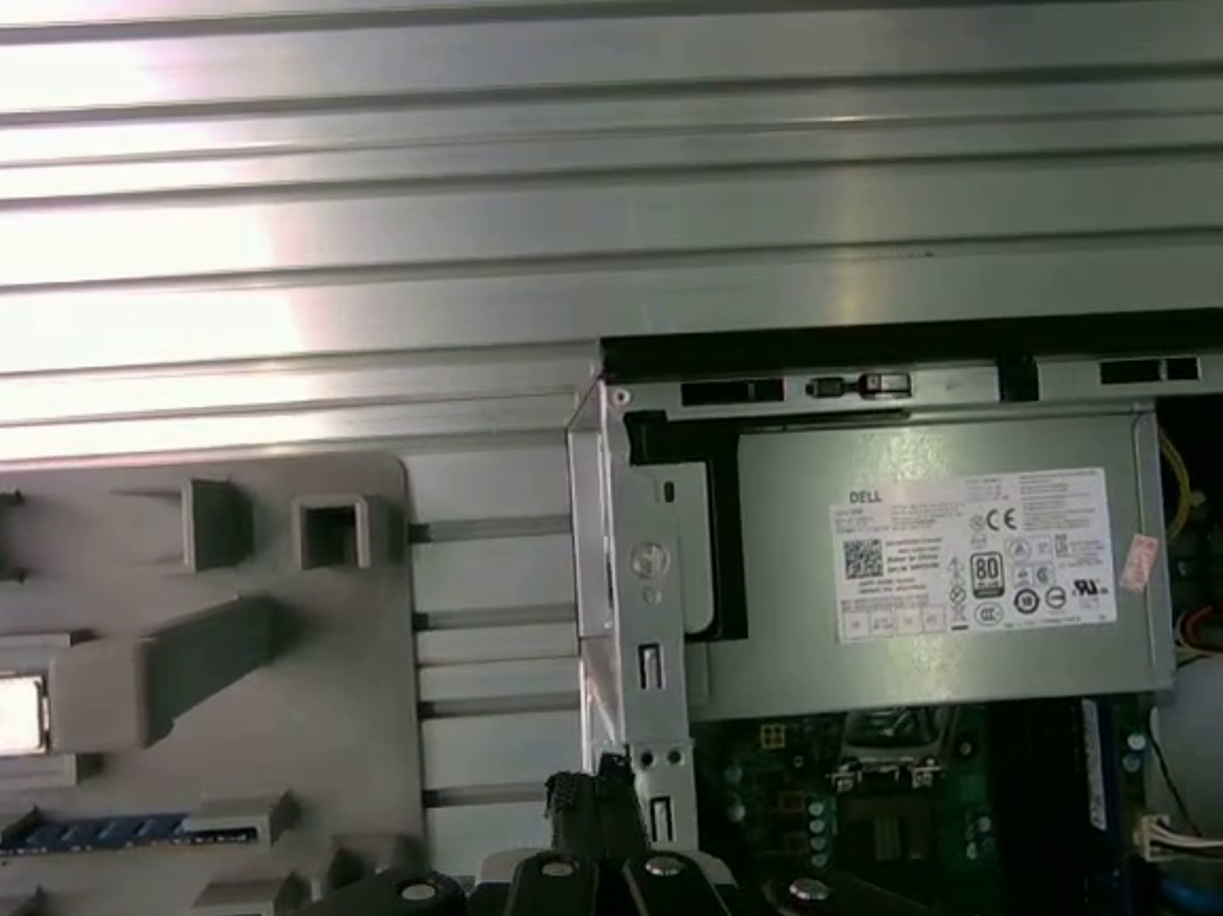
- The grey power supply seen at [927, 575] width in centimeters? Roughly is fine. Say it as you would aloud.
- eight centimetres
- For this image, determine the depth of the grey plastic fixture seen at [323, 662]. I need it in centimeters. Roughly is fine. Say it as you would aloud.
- thirty-seven centimetres
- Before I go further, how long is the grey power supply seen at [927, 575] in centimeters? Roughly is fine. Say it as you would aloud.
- eleven centimetres
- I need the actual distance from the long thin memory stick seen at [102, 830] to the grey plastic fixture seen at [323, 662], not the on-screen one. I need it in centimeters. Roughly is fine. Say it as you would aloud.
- twelve centimetres
